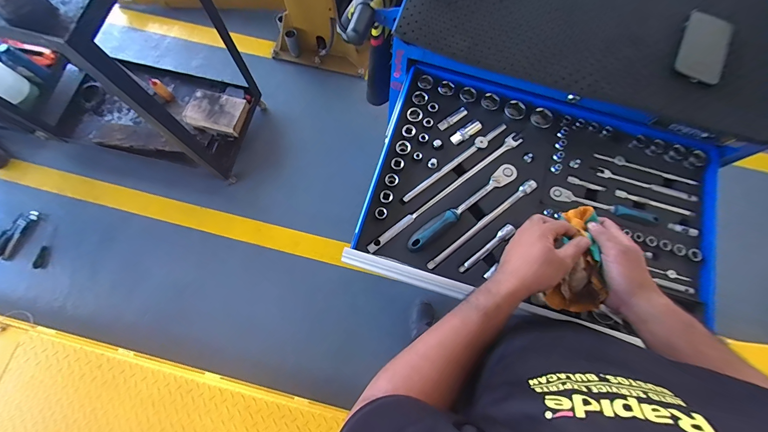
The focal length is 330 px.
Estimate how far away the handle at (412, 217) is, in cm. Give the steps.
Edges: (372, 253), (522, 137)
Actual span across the line of sight ≈ 33.9 cm
Apparent span = √((522 − 372)² + (253 − 137)²) = 190 px
Depth = focal length × actual span ÷ apparent span = 330 × 33.9 ÷ 190 = 58.9 cm
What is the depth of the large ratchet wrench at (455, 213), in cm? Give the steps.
Edges: (407, 248), (515, 167)
Actual span across the line of sight ≈ 23.6 cm
Apparent span = √((515 − 407)² + (248 − 167)²) = 135 px
Depth = focal length × actual span ÷ apparent span = 330 × 23.6 ÷ 135 = 57.7 cm
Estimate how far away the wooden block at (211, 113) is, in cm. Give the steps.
Edges: (185, 106), (244, 121)
Actual span across the line of sight ≈ 27.5 cm
Apparent span = √((244 − 185)² + (121 − 106)²) = 61 px
Depth = focal length × actual span ÷ apparent span = 330 × 27.5 ÷ 61 = 148.8 cm
